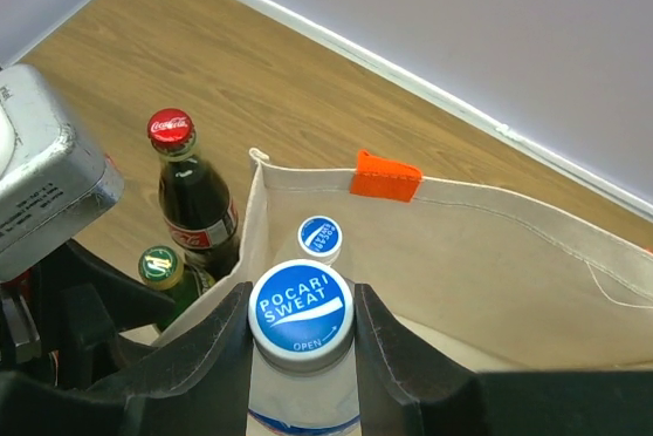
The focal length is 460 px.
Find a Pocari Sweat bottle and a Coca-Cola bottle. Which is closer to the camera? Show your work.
Pocari Sweat bottle: pixel (301, 312), depth ~ 12.5 cm
Coca-Cola bottle: pixel (197, 204), depth ~ 33.8 cm
Compare the depths: 12.5 < 33.8
Answer: Pocari Sweat bottle
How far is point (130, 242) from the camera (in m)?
0.50
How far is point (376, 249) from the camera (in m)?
0.39
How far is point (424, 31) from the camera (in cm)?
57.5
